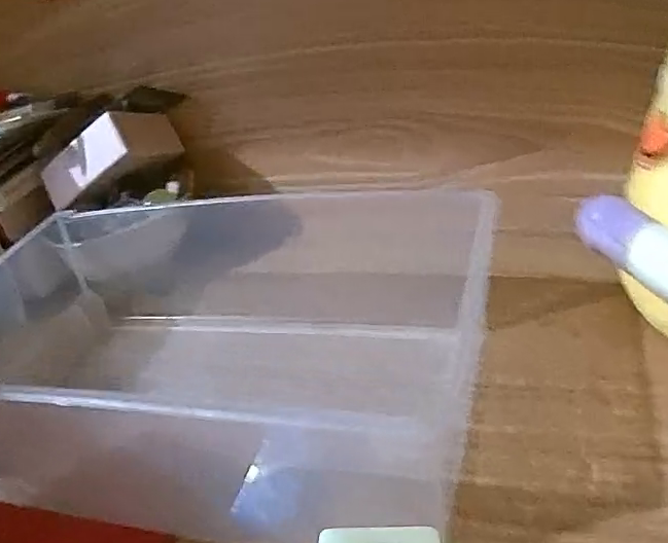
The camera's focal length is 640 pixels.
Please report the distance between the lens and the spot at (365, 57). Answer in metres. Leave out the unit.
0.384
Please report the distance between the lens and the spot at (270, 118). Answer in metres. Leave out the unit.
0.422
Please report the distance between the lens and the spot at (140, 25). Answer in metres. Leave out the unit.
0.413
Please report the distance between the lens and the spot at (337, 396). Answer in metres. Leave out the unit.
0.287
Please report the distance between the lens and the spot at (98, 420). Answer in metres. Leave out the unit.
0.195
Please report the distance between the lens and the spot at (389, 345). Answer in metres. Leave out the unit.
0.316
